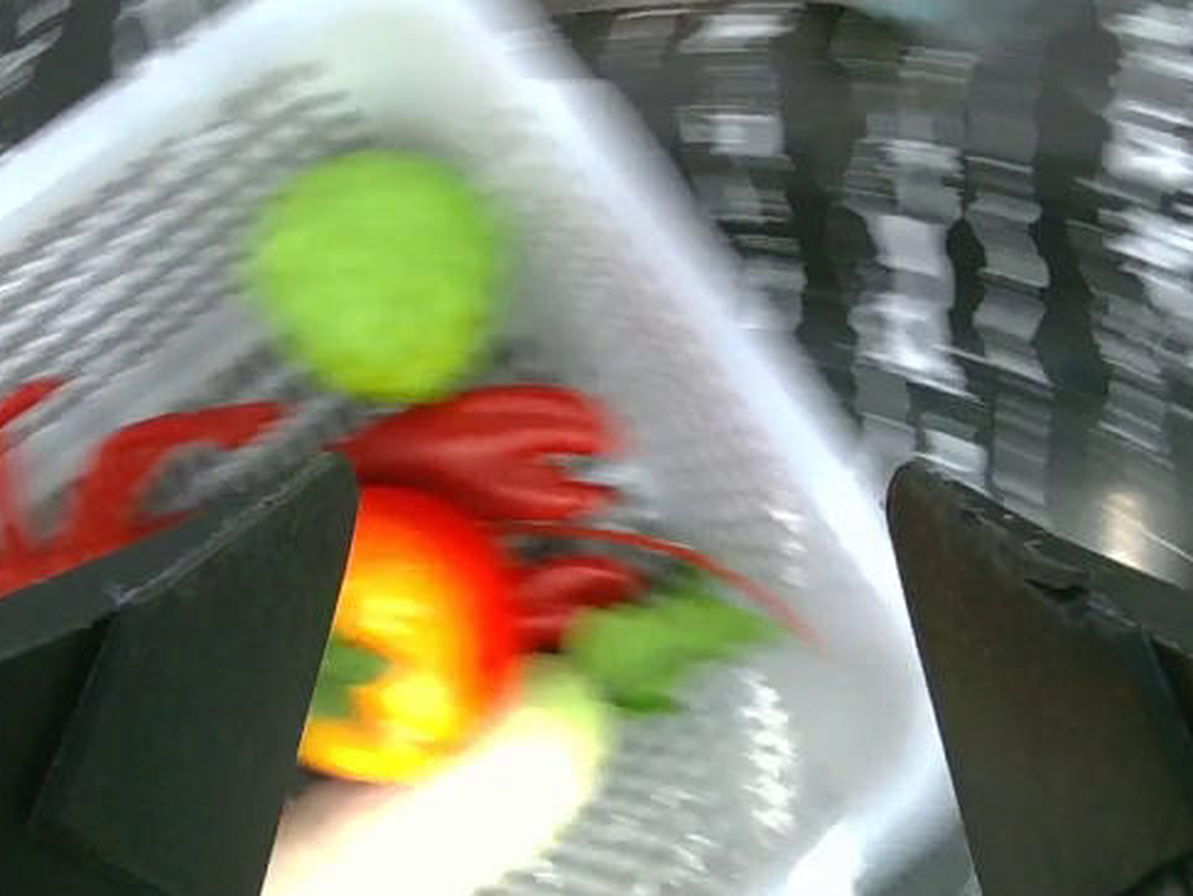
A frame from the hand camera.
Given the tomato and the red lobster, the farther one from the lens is the red lobster.
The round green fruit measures 0.076 m across.
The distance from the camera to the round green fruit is 0.262 m.
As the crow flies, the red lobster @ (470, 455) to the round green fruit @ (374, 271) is 0.064 m.
